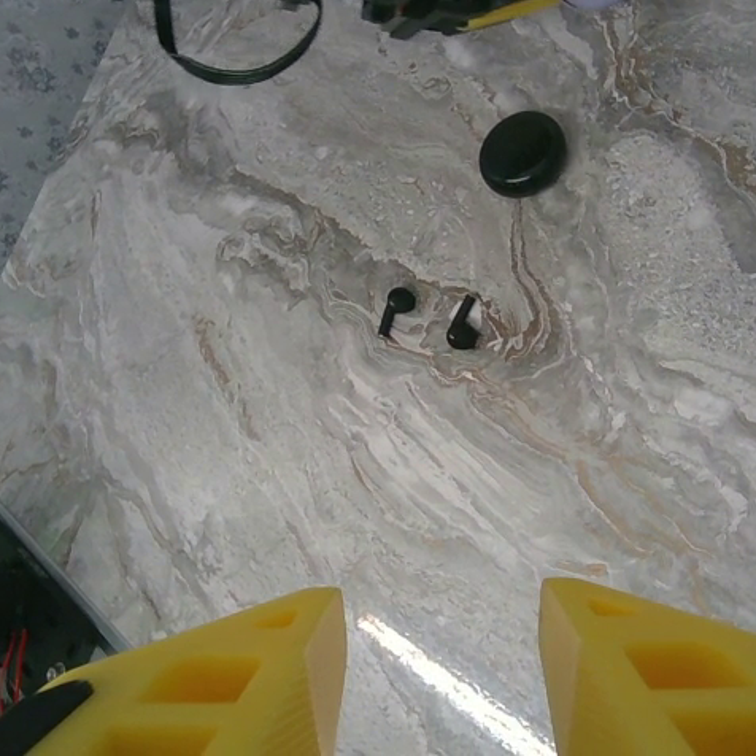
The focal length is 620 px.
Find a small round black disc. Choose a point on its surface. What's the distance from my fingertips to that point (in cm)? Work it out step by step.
Where the fingertips would meet: pixel (441, 610), depth ≈ 9.3 cm
Small round black disc: pixel (521, 159), depth ≈ 33.5 cm
Forward = object depth − fingertip depth = 33.5 − 9.3 = 24.2 cm
Right of the fingertips ≈ 4.6 cm
Down from the fingertips ≈ -15.2 cm
Total distance = √(forward² + right² + down²) = √(24.2² + 4.6² + (-15.2)²) = 28.9 cm
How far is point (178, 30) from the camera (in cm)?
57.1
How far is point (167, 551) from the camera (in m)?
0.421
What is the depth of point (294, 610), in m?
0.081
